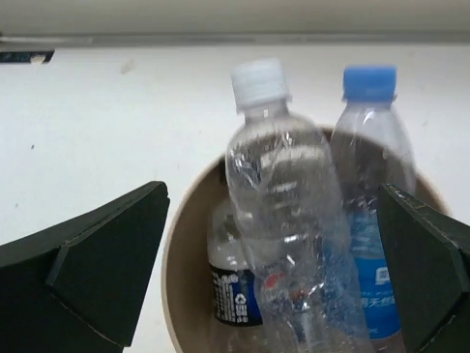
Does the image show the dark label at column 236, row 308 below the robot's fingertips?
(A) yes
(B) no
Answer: A
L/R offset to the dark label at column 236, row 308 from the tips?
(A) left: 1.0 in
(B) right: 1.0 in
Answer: A
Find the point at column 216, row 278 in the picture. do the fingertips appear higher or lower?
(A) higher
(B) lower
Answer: A
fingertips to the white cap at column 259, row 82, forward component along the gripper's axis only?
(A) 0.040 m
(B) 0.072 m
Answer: B
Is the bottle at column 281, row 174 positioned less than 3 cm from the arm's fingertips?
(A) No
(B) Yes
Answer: A
